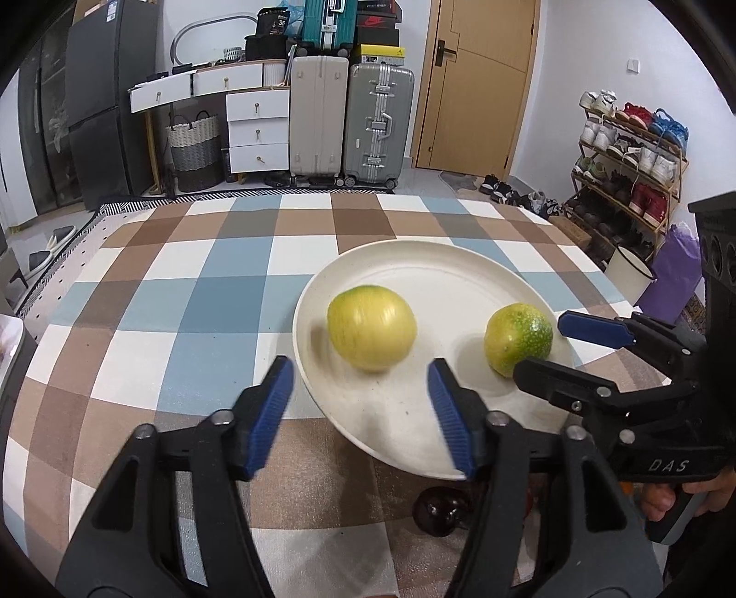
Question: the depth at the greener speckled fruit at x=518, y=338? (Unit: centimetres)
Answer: 14.1

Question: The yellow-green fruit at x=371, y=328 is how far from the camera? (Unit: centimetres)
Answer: 13.7

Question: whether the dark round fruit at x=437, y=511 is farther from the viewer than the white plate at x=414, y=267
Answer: no

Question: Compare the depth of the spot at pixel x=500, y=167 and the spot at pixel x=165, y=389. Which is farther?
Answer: spot at pixel x=500, y=167

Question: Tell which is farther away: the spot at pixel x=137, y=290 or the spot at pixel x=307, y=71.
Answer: spot at pixel x=307, y=71

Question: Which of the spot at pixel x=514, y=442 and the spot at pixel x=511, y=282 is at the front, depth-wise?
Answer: spot at pixel x=514, y=442

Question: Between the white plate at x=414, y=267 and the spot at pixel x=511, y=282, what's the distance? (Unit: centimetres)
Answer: 8.8

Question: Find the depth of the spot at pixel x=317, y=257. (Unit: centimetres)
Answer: 25.8

